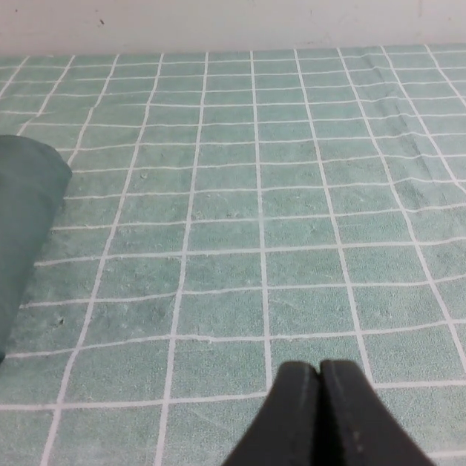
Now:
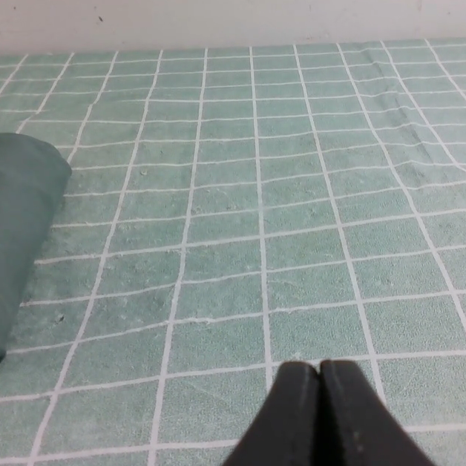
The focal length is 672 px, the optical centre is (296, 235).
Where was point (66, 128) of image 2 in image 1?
[67, 131]
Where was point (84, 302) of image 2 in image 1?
[83, 305]
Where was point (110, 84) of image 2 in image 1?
[111, 87]
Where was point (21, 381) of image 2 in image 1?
[22, 386]
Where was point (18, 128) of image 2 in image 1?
[19, 131]
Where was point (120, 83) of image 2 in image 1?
[121, 86]
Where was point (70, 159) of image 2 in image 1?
[71, 162]
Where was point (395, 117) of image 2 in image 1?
[395, 125]
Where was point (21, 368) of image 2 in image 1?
[21, 373]
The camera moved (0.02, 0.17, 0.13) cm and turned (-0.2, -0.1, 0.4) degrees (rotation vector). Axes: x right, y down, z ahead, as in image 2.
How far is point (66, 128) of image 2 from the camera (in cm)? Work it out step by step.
Same point in image 1: (67, 131)
Lens distortion: small
Without the rotation = (67, 131) rotated by (0.2, 0.1, -0.4) degrees = (67, 130)
Parallax in y = 130 − 128 = 2 px, too small to triangulate
Depth by eye ≈ 56.7 cm
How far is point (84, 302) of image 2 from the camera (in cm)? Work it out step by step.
Same point in image 1: (83, 305)
Lens distortion: small
Without the rotation = (83, 305) rotated by (0.2, 0.1, -0.4) degrees = (85, 304)
Parallax in y = 304 − 302 = 2 px, too small to triangulate
Depth by eye ≈ 37.1 cm
